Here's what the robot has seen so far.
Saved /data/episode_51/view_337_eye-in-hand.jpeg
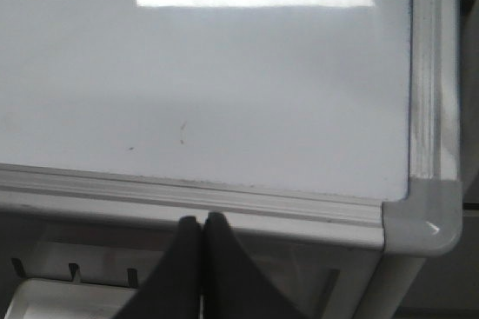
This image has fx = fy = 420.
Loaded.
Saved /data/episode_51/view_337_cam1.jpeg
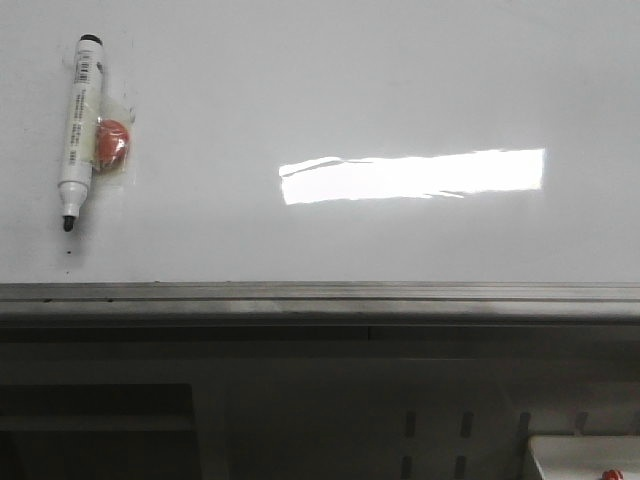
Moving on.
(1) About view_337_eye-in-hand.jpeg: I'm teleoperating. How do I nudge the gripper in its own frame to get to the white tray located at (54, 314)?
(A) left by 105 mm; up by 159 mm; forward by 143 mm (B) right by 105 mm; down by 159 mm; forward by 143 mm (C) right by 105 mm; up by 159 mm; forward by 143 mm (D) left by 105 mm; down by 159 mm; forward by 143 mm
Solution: D
